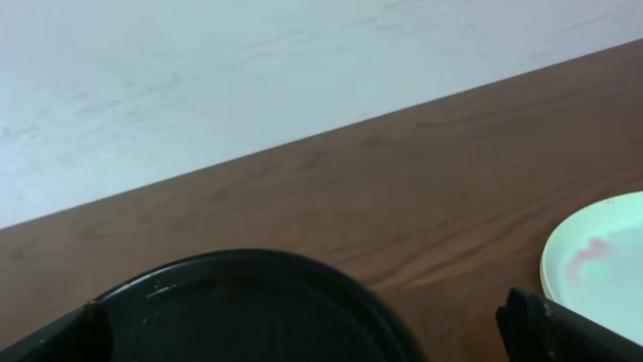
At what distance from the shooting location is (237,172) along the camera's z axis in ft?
1.909

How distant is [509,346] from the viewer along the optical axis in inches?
3.79

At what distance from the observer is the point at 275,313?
0.321m

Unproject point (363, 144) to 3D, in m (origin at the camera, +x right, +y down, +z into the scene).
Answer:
(0.058, -0.051, 0.560)

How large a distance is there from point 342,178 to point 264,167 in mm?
136

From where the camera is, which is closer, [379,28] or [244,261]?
[244,261]

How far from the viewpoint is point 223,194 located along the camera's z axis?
0.530m

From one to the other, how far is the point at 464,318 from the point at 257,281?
0.172 meters

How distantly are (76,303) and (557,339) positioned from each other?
1.500 ft

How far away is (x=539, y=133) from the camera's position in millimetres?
479

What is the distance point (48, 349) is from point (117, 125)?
56.9 centimetres

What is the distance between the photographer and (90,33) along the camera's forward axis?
507 mm

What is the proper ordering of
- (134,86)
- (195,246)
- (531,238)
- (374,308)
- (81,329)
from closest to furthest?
(81,329), (374,308), (531,238), (195,246), (134,86)

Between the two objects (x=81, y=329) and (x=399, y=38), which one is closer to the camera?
(x=81, y=329)

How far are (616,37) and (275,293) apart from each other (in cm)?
68.0

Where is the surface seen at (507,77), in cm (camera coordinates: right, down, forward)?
(29.3, -16.3, 64.9)

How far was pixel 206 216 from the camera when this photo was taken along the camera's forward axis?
0.493m

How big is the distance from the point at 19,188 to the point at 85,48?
25.9cm

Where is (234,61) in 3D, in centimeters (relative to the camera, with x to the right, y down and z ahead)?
(-12.2, -16.8, 55.4)

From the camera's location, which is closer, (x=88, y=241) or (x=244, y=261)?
(x=244, y=261)

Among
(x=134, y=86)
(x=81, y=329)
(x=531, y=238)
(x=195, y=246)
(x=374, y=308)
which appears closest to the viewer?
(x=81, y=329)

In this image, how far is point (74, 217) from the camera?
58.6 cm

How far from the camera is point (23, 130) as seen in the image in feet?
1.810
